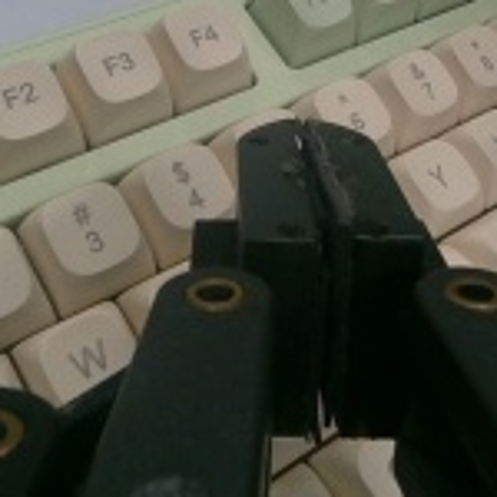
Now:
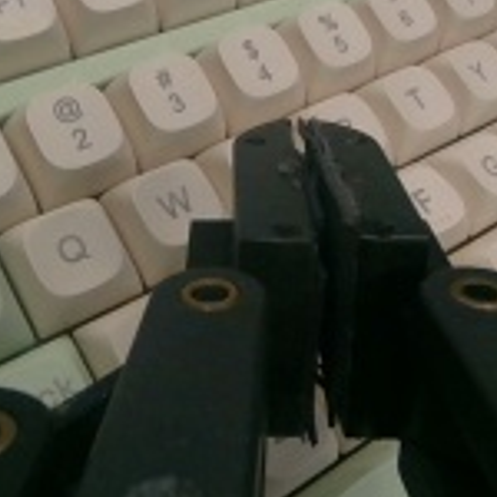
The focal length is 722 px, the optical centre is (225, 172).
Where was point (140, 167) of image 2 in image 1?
[58, 313]
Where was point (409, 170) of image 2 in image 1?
hidden
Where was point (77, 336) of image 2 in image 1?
out of view
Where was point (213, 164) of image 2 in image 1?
[135, 304]
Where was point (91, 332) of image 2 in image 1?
out of view
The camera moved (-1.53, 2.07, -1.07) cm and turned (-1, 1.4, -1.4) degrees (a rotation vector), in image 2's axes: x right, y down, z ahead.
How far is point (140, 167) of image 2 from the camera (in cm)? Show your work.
Same point in image 1: (58, 313)
Lens distortion: small
Corrected for the turn = (58, 313) rotated by (1, -1.4, 1.4) degrees = (37, 296)
Disparity in y = 296 − 167 = 129 px
Pixels from centre = 296 − 172 = 124 px
Depth = (focal length × move down − pixels from centre × move ahead) ÷ disparity = (722 × 2.07 − 124 × (-1.07)) ÷ 129 = (1494.54 − (-132.68)) ÷ 129 = 1627.22 ÷ 129 = 12.6 cm
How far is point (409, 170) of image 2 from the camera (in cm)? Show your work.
Same point in image 1: hidden, so can't triangulate
Depth by eye ≈ 13.5 cm
